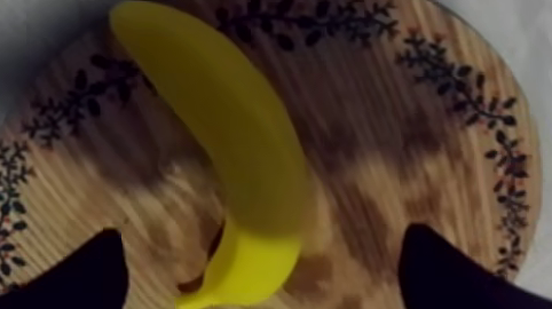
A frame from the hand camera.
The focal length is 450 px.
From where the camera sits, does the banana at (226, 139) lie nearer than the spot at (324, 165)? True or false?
true
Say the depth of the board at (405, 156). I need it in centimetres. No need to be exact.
20
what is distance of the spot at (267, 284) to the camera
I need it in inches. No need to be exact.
7
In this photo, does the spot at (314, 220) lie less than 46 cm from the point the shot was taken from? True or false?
true
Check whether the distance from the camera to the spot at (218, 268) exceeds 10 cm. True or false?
true
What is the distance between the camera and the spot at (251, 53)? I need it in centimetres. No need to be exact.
16
